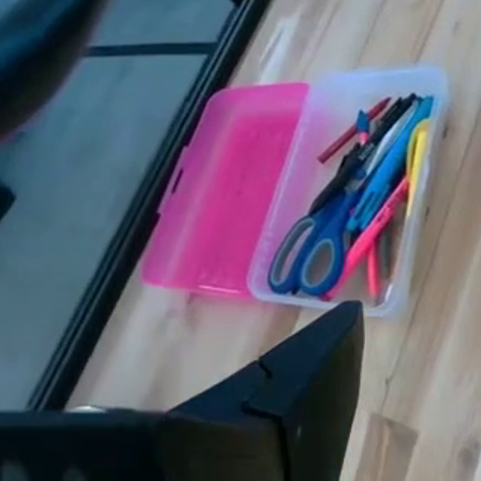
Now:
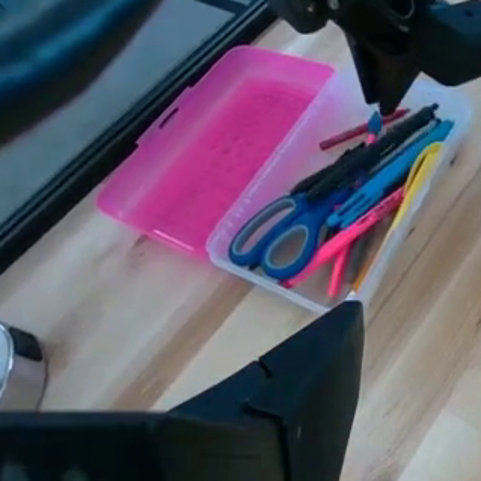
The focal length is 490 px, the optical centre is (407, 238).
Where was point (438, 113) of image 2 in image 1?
[417, 93]
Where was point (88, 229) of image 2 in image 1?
[143, 303]
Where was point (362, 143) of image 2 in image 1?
[357, 145]
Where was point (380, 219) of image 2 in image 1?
[395, 210]
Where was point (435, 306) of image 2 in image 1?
[470, 275]
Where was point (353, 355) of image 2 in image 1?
on the gripper
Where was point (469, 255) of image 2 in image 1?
out of view
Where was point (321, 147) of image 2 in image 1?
[320, 160]
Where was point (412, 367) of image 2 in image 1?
[466, 336]
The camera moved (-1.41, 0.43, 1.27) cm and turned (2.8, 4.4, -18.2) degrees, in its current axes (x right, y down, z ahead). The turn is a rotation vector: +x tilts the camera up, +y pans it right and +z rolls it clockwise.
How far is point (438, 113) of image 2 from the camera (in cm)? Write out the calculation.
Match in image 1: (417, 93)
Lens distortion: small
Without the rotation = (417, 93) rotated by (-2.8, -4.4, 18.2) degrees = (421, 123)
Shift in x = 421 - 438 = -17 px
Pixels from centre = 421 - 407 = 14 px
Depth = (focal length * move right - pixels from centre * move ahead) / shift = (490 * (-1.41) - 14 * 1.27) / (-17) = (-690.9 - 17.78) / (-17) = -708.68 / (-17) = 41.7 cm
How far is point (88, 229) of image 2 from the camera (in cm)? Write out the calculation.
Match in image 1: (143, 303)
Lens distortion: small
Without the rotation = (143, 303) rotated by (-2.8, -4.4, 18.2) degrees = (80, 234)
Shift in x = 80 - 88 = -8 px, too small to triangulate
Depth: about 44.7 cm
